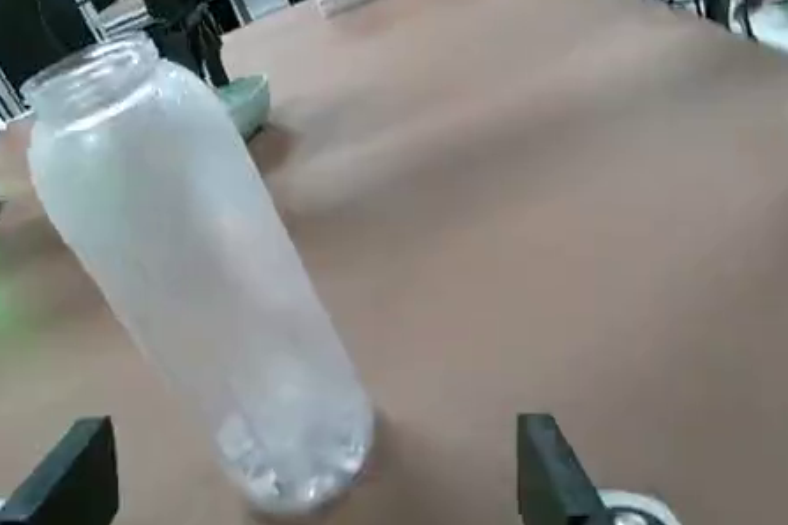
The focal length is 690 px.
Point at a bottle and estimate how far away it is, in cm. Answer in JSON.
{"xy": [208, 265], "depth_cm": 28.5}
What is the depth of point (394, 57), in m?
0.932
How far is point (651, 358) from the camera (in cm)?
34.8
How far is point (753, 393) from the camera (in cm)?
31.0
